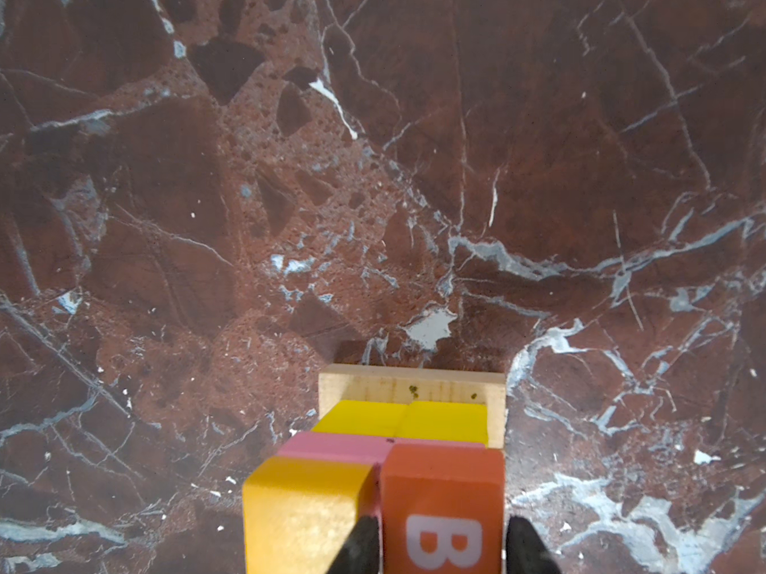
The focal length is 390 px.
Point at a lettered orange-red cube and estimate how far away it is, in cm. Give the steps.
Location: (442, 484)
Edge pixels: (382, 520), (503, 523)
Apparent size = √((503 − 382)² + (523 − 520)²) = 121 px
Actual size ≈ 2.9 cm
Depth = focal length × actual size / apparent size = 390 × 2.9 / 121 = 9.3 cm
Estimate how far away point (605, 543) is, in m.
0.165
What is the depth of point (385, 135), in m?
0.153
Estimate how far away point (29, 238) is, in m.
0.181
